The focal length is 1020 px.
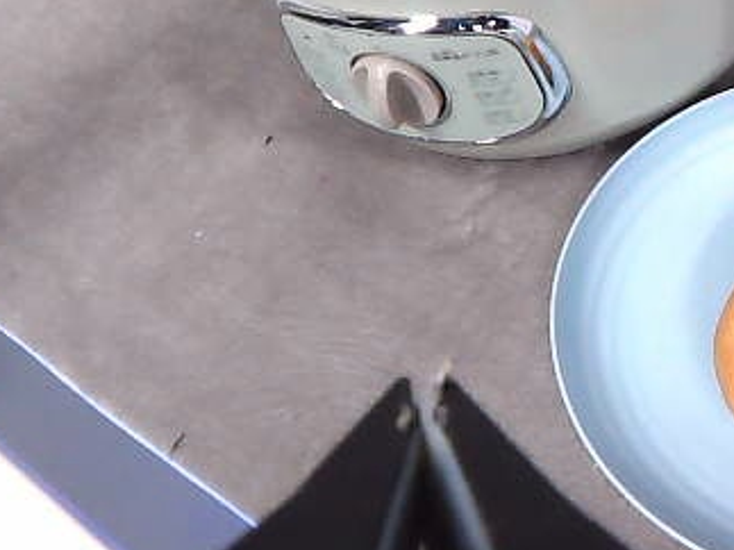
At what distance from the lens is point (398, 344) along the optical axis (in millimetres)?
446

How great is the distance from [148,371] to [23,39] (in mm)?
263

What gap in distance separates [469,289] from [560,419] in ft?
0.234

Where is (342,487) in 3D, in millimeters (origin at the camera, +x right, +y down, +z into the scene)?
(-2, 20, 100)

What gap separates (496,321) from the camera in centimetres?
43.2

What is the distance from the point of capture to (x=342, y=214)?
0.487 meters

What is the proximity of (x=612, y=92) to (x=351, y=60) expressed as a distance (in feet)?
0.333

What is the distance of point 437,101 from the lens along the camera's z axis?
1.264 ft

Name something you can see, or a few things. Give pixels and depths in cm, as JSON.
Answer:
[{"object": "plate", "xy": [660, 280], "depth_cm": 40.5}, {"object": "steamer", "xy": [635, 5], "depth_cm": 35.4}]

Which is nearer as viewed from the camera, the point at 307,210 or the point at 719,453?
the point at 719,453

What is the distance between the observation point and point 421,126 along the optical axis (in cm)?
39.9

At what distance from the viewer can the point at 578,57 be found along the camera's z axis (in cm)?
36.8

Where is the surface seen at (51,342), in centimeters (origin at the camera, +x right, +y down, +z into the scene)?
(-15.6, 3.3, 52.3)

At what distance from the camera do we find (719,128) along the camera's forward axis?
16.07 inches

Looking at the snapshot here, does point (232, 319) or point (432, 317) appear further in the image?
point (232, 319)

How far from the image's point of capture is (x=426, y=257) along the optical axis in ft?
1.505

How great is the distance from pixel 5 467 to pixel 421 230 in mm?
227

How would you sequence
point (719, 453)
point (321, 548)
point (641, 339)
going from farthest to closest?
1. point (641, 339)
2. point (719, 453)
3. point (321, 548)
